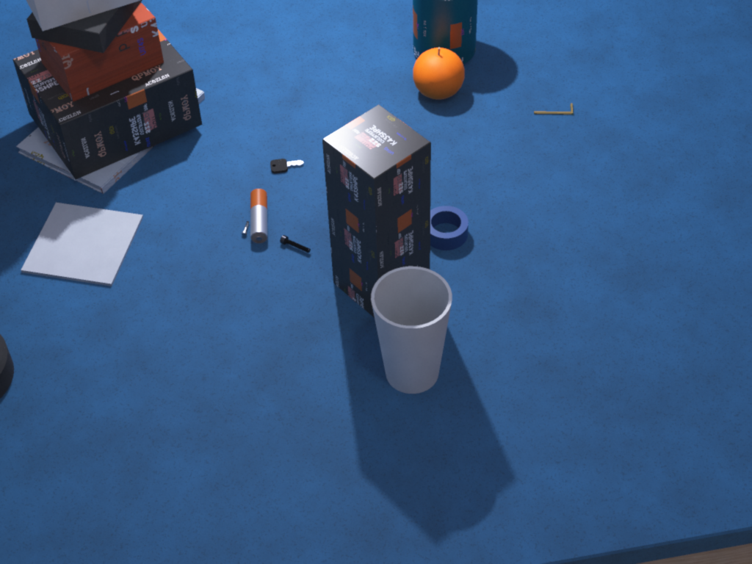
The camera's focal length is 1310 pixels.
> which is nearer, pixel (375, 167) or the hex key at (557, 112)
Pixel (375, 167)
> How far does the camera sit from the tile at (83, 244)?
Roughly 139 cm
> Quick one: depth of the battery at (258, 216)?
Roughly 139 cm
